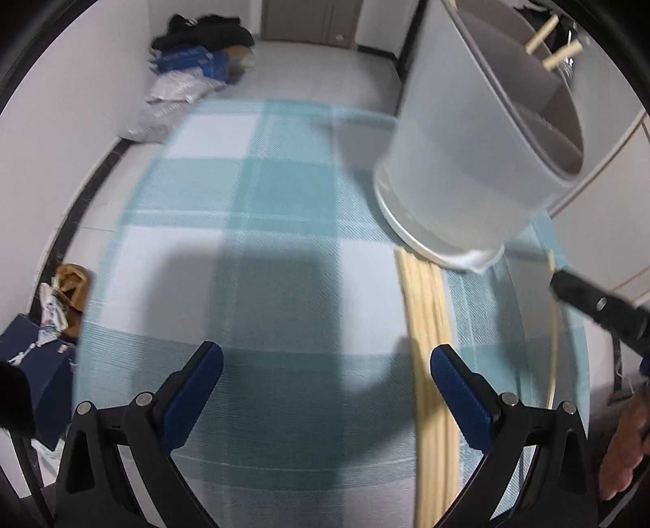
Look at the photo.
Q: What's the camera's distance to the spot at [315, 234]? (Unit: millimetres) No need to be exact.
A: 155mm
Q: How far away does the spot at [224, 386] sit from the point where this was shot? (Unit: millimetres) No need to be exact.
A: 109mm
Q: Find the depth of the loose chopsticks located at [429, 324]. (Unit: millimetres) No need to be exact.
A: 139mm
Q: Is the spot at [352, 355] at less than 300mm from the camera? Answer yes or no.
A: yes
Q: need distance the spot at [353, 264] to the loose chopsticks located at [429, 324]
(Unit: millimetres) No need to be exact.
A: 59mm
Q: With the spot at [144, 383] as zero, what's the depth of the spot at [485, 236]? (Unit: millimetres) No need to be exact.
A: 21mm
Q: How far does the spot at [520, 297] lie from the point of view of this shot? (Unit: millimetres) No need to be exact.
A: 161mm
